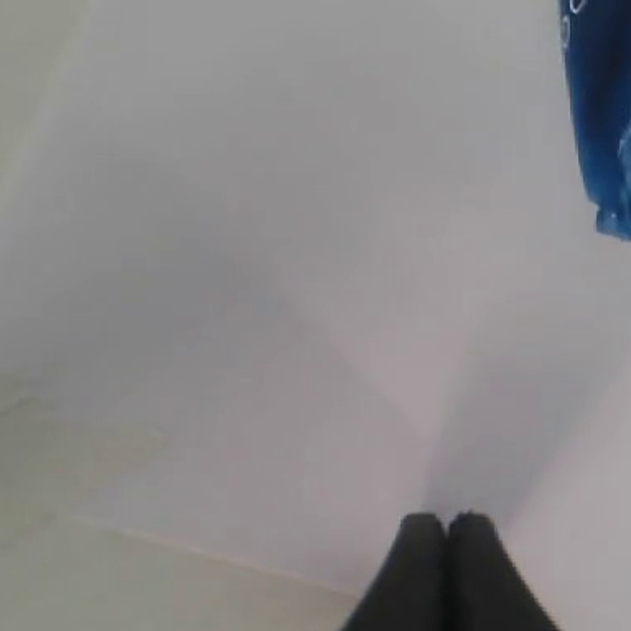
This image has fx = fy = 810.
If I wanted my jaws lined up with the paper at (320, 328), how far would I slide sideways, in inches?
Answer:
left by 0.7 inches
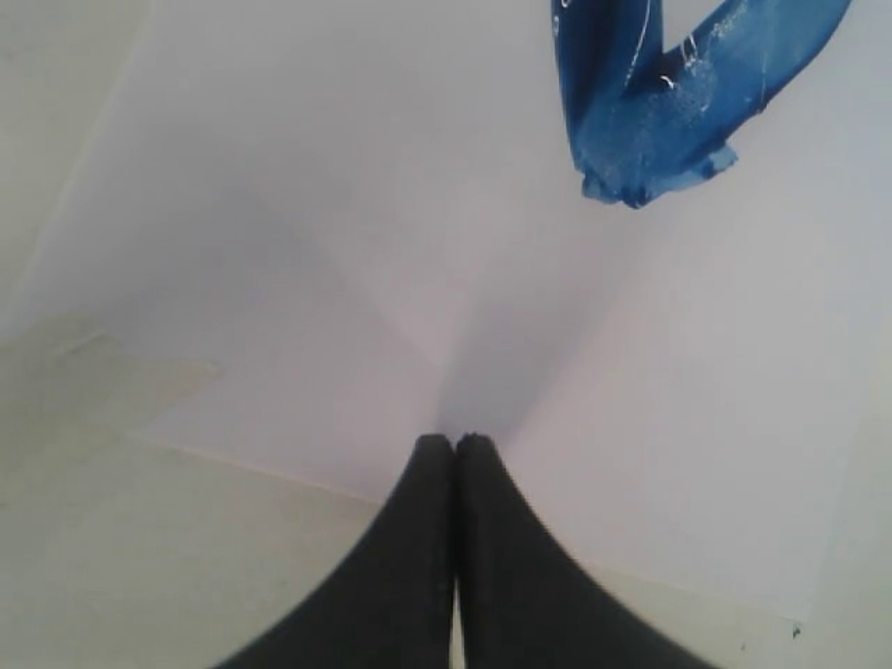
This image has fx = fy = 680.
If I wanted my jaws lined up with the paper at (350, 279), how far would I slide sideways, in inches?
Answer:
left by 0.7 inches
